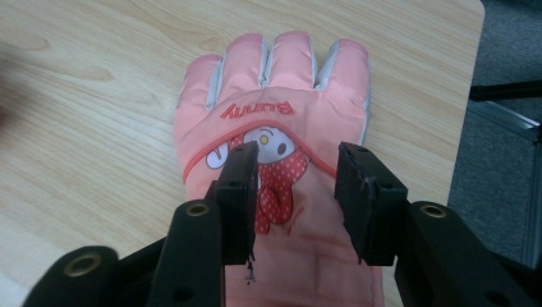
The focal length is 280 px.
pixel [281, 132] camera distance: 11.6 cm
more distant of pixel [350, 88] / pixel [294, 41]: pixel [294, 41]
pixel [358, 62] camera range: 15.3 cm
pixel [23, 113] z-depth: 16.1 cm
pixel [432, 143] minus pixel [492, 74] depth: -90.8 cm
